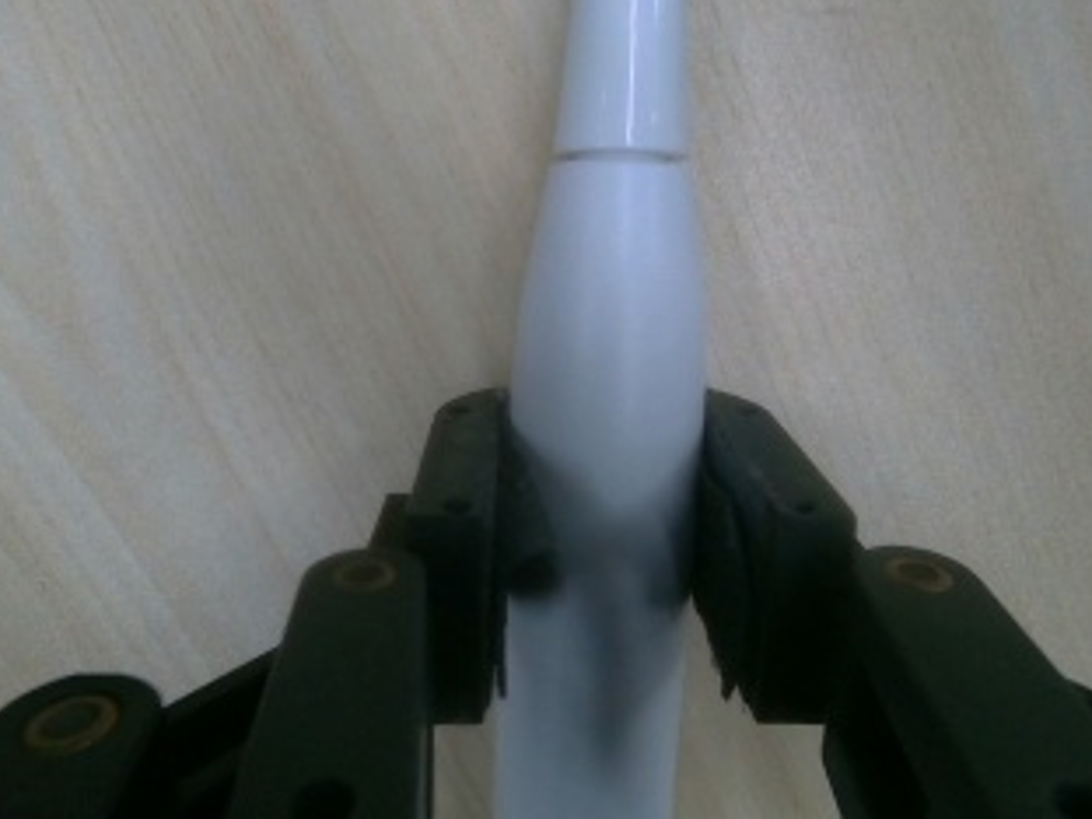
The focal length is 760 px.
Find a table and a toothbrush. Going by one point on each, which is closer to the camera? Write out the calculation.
Table: at (134, 243), depth ≈ 10.6 cm
Toothbrush: at (610, 309), depth ≈ 8.0 cm
Comparison: 8.0 < 10.6
Answer: toothbrush
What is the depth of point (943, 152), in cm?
10.1
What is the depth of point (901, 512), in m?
0.114
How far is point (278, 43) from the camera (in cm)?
9.9
